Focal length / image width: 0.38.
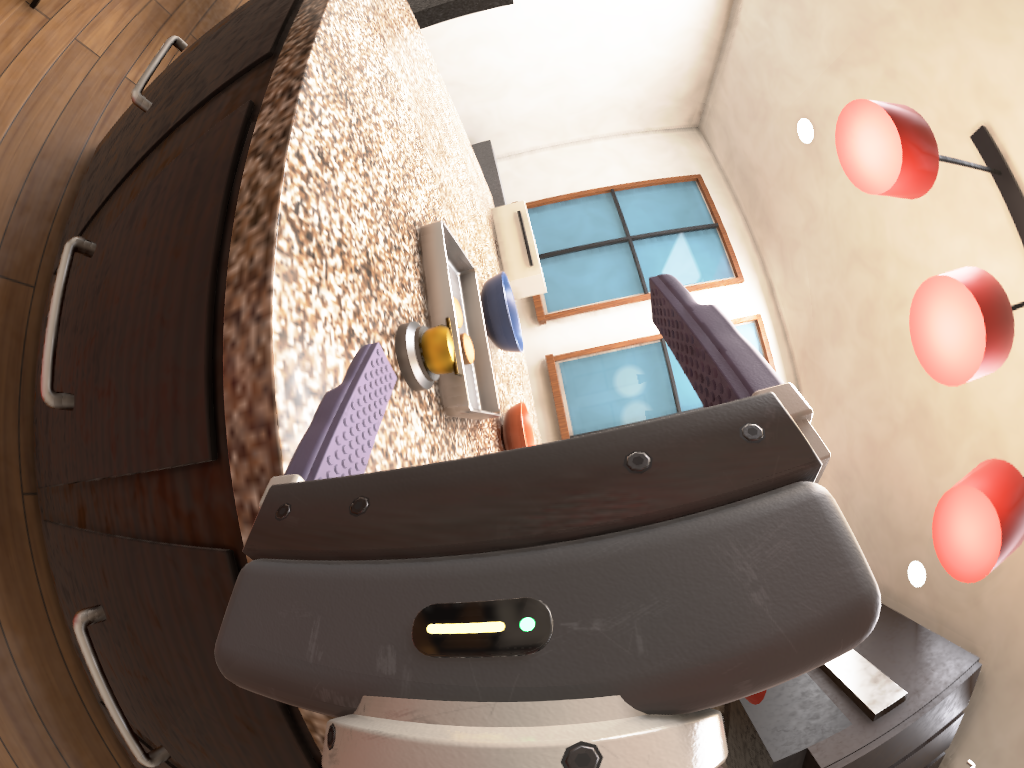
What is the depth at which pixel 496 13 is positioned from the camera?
5.734ft

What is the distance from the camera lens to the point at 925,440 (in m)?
1.231

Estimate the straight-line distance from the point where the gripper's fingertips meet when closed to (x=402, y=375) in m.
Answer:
0.173

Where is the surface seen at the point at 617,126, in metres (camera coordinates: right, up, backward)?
(1.026, 2.505, -3.081)

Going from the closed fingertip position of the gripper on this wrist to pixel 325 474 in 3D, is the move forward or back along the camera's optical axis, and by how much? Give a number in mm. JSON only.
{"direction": "back", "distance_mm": 50}

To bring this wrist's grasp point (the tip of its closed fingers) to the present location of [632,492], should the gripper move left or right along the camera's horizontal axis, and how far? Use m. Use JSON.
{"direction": "right", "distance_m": 0.017}

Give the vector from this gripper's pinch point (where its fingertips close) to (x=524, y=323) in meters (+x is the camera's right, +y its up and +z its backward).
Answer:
(0.101, 0.473, -2.978)

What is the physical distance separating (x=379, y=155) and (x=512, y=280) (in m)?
0.795

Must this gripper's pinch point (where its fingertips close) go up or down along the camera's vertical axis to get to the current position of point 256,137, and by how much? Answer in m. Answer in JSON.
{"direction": "up", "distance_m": 0.145}

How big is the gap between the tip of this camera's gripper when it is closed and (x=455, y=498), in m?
0.098

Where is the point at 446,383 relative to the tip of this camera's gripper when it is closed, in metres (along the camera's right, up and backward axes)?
(-0.065, -0.021, -0.223)

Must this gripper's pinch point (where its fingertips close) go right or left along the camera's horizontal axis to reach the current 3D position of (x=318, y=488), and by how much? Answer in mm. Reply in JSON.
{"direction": "left", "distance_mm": 42}

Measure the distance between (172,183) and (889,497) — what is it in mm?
3208

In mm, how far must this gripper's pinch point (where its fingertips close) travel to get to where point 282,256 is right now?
130

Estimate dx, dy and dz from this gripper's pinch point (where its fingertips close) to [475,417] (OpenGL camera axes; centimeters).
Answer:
(-4.3, -6.1, -29.4)

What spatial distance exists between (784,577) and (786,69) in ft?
10.216

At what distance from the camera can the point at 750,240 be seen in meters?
2.866

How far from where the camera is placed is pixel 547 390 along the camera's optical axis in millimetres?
3032

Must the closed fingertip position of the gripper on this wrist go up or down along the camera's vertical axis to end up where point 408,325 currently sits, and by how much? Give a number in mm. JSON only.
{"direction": "up", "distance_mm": 26}

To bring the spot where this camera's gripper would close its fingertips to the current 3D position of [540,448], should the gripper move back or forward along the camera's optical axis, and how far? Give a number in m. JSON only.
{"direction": "back", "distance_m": 0.084}
